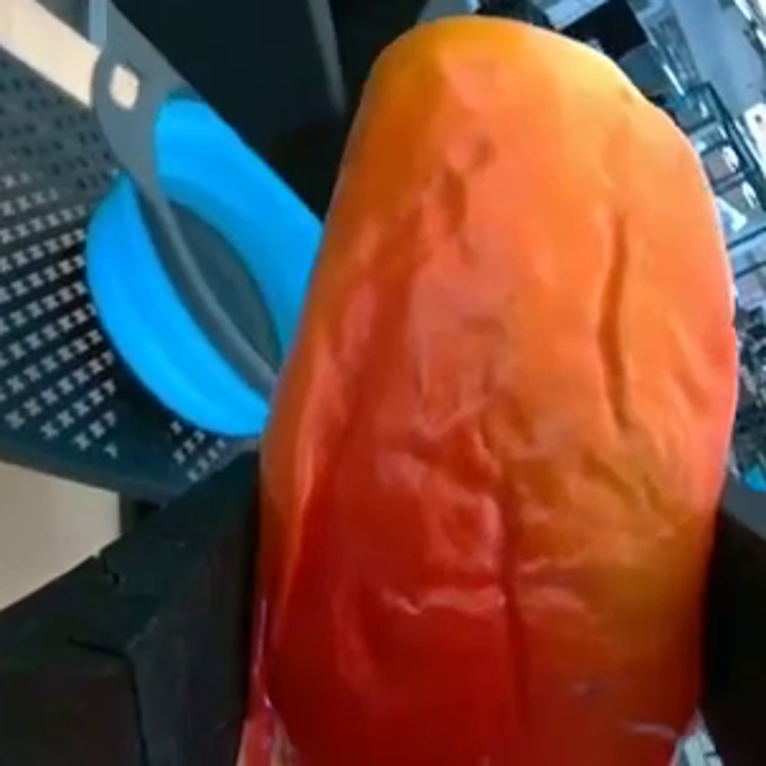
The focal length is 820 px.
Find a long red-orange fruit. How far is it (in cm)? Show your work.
Position in the image: (498, 437)
Edge pixels: (275, 401), (728, 427)
Span in pixels = sqrt((728 - 275)^2 + (427 - 401)^2) = 454 px
Real span: about 4.8 cm
Distance from the camera = focal length * real span / span in pixels = 820 * 4.8 / 454 = 8.7 cm
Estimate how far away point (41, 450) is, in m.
0.318
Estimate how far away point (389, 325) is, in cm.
8.4
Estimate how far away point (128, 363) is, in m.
0.360
